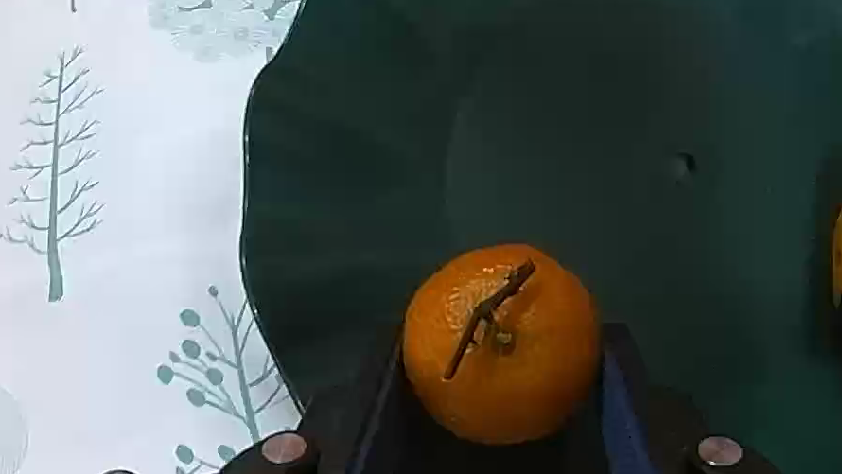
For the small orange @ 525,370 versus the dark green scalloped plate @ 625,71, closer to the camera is the small orange.
